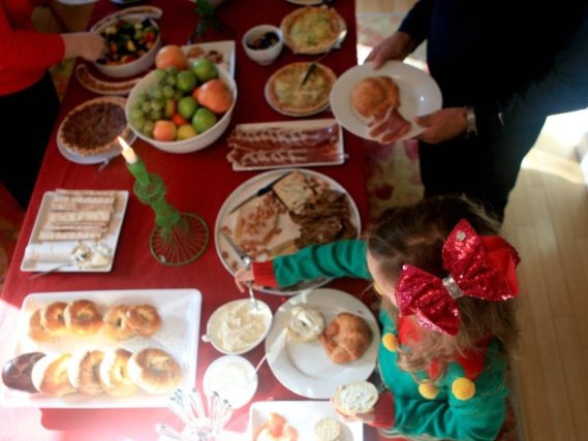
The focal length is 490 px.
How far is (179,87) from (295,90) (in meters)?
0.39

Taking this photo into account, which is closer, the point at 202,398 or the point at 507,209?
the point at 202,398

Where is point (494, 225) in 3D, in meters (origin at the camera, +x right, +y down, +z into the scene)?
(0.41, 0.01, 1.03)

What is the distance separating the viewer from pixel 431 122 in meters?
1.45

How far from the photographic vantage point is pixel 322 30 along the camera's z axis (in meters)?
1.81

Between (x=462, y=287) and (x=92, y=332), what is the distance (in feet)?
3.11

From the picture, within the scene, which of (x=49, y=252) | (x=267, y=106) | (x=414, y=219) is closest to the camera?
(x=414, y=219)

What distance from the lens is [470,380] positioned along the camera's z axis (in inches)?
41.3

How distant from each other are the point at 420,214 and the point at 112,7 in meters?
1.71

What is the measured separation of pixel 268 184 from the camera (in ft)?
4.97

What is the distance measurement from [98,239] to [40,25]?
8.85 ft

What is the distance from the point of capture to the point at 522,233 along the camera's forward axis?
2.34 metres

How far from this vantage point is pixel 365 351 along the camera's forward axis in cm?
122

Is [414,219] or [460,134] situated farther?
[460,134]

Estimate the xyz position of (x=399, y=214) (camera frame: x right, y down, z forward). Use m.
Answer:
(0.22, -0.01, 1.03)

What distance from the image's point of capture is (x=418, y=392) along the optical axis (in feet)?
4.03

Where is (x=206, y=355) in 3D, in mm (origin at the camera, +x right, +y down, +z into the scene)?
(-225, 346, 1255)

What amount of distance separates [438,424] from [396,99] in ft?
3.12

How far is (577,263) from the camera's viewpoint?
7.39ft

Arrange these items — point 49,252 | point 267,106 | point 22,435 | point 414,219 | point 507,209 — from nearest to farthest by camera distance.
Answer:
1. point 414,219
2. point 22,435
3. point 49,252
4. point 267,106
5. point 507,209

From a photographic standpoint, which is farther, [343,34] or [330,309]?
[343,34]

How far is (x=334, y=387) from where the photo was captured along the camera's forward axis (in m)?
1.18

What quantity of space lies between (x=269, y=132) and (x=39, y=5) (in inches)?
57.6
